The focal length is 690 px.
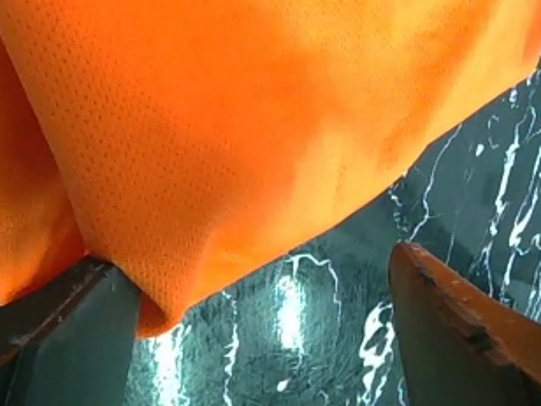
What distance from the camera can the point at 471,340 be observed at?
96 millimetres

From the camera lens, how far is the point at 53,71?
4.74 inches

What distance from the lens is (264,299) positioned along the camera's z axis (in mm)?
238

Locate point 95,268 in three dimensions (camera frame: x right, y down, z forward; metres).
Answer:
(-0.032, 0.012, 0.125)

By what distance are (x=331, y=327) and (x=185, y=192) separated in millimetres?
151

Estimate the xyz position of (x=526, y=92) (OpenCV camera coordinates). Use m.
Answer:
(0.121, -0.052, 0.320)

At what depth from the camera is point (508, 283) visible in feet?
1.36

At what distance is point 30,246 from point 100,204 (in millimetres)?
22

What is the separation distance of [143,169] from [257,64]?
0.132 feet

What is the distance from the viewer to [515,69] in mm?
252

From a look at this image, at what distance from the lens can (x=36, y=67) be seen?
12.0cm

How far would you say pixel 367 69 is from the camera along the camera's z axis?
0.19 metres

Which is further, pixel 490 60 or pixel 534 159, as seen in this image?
pixel 534 159

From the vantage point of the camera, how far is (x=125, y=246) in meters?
0.14

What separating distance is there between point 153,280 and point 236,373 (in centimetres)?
11.2

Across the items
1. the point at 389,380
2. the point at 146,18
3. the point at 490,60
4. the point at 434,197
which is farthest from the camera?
the point at 389,380

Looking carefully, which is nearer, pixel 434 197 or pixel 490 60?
pixel 490 60

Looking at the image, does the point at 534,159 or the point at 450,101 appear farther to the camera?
the point at 534,159

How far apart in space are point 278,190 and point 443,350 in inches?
2.66

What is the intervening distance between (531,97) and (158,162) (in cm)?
24.4

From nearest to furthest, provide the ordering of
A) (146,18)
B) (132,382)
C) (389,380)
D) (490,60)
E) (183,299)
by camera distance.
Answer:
1. (146,18)
2. (183,299)
3. (132,382)
4. (490,60)
5. (389,380)

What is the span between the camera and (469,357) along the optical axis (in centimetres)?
9.7

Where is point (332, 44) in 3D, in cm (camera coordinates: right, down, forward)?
(1.6, -4.1, 17.6)
